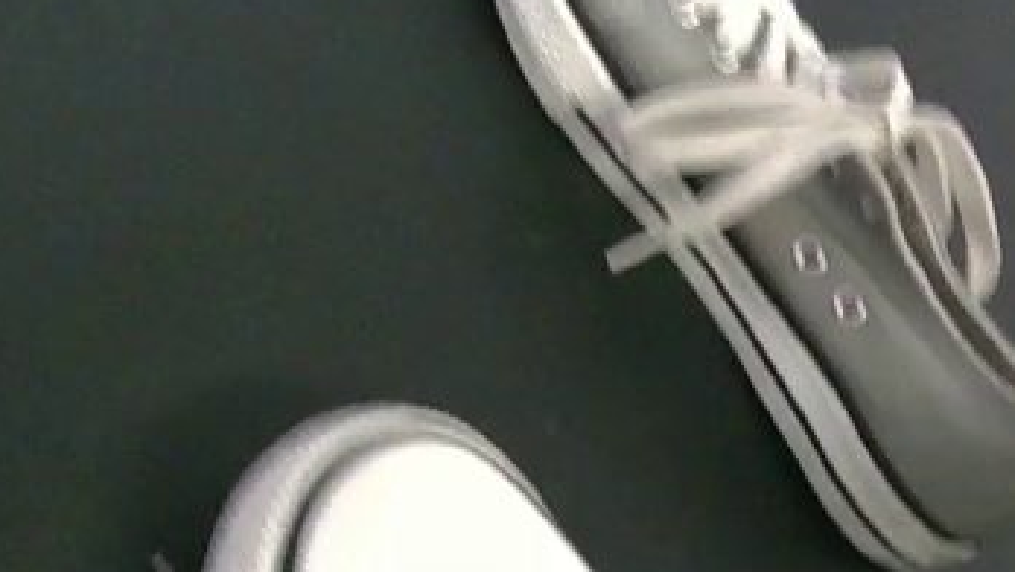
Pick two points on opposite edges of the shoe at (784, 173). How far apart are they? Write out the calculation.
Real span ≈ 8.1 cm
Endpoints: (680, 266), (901, 72)
Span in the image = √((901 - 680)² + (266 - 72)²) = 294 px
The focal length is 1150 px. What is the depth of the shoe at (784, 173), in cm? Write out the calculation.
Distance from the camera = focal length · real span / span in the image = 1150 · 8.1 / 294 = 31.7 cm
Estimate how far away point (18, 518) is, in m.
0.199
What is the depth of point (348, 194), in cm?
27.2
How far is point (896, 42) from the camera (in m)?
0.495
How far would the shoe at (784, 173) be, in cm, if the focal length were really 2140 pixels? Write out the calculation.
Distance from the camera = focal length · real span / span in the image = 2140 · 8.1 / 294 = 59.0 cm
